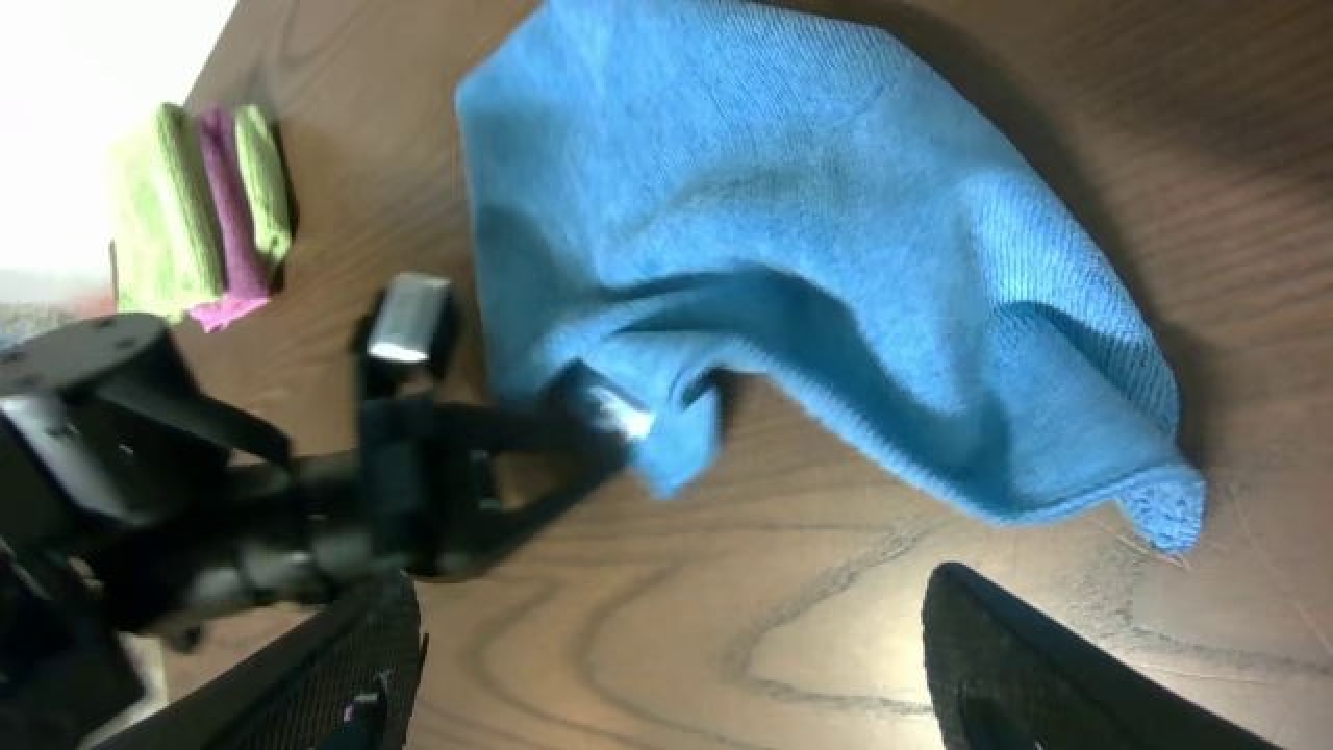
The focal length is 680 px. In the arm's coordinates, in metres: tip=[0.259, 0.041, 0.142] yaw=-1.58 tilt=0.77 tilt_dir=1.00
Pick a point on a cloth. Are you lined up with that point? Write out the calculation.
Cloth: pixel (761, 209)
Going straight down, the gripper lands at: (952, 476)
Offset right in the picture ≈ -0.064 m
Offset up in the picture ≈ 0.084 m
Picture right, in the arm's axes = (cos(yaw), sin(yaw)) = (cos(-1.58), sin(-1.58)) = (-0.009, -1.000)
Picture up, in the arm's axes = (-sin(yaw), cos(yaw)) = (1.000, -0.009)
Move = offset right * picture right + offset up * picture up = -0.064 * (-0.009, -1.000) + 0.084 * (1.000, -0.009) = (0.085, 0.063) m
Goal = tip + move = (0.259, 0.041) + (0.085, 0.063) = (0.344, 0.104) m
Length of the move = sqrt(0.085^2 + 0.063^2) = 0.106 m
Lined up (within 0.02 m)? 0.106 >= 0.02, so no
